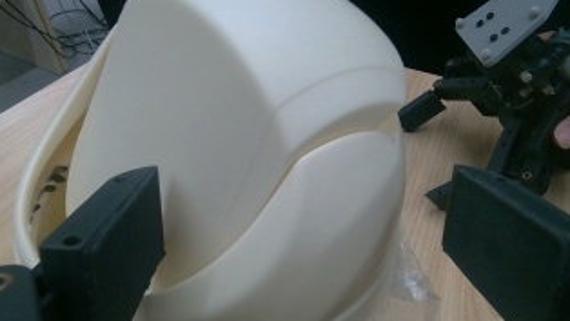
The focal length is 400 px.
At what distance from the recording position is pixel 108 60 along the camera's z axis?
5.24 inches

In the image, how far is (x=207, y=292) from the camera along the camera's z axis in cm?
8.9

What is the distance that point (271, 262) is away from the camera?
0.286 ft

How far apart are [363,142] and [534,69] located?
0.21 metres

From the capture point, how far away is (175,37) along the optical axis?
107 millimetres

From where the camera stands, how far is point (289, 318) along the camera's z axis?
0.10 metres

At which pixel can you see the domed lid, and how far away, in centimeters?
[242,86], 9.3 centimeters

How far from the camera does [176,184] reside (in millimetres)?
91

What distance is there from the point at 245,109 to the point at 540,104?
0.26 meters

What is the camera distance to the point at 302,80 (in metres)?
0.09

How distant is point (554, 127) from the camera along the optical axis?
26.9cm

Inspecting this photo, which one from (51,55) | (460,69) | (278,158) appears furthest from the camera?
(51,55)

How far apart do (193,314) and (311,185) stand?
0.131 ft

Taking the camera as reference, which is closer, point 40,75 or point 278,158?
point 278,158

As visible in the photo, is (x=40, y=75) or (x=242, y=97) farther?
(x=40, y=75)

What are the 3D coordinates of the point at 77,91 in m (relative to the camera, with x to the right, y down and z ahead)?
(-0.077, -0.026, 0.142)

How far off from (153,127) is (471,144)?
335mm

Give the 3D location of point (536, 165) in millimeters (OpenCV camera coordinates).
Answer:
(161, 4, 261)
